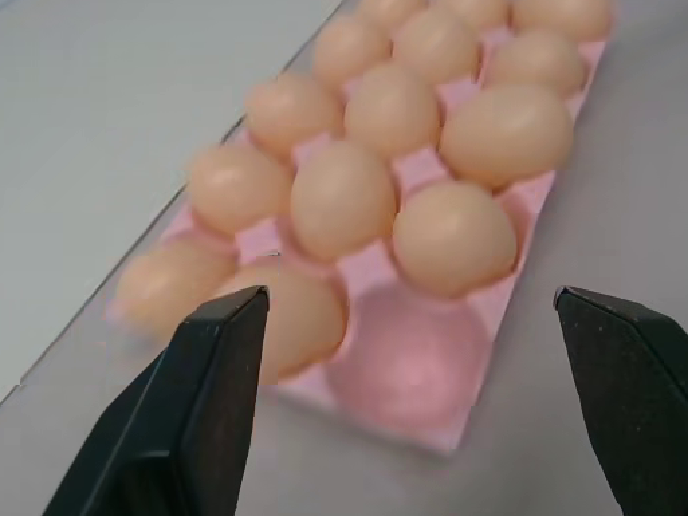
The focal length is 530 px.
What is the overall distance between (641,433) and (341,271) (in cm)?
11.4

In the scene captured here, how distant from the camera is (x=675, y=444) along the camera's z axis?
0.214 ft

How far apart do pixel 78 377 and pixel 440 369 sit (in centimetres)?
15.2

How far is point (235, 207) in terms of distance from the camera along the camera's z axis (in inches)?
7.94

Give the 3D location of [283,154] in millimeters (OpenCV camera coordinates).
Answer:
(-25, -44, 228)

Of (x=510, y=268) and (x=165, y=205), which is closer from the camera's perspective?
(x=510, y=268)

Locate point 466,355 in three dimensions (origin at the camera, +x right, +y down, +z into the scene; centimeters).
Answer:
(3.8, 3.1, 16.3)

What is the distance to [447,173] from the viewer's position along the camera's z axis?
191mm

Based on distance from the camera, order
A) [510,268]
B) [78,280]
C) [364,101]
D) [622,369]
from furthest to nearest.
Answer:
[78,280] > [364,101] > [510,268] > [622,369]

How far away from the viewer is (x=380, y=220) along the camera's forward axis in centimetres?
18.5

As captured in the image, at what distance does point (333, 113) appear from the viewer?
0.226 m

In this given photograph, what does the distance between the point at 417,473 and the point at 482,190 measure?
93 mm

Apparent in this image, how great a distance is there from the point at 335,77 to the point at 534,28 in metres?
0.088

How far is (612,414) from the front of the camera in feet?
0.267

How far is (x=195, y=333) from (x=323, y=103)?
169mm

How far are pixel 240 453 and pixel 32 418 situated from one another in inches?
6.86

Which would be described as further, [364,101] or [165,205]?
[165,205]

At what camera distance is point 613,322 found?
0.270ft

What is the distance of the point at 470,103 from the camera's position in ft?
0.618

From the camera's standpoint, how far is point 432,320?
0.168 m

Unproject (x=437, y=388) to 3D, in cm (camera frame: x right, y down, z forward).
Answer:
(2.9, 4.1, 16.3)

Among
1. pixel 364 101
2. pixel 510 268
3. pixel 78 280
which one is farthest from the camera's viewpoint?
pixel 78 280
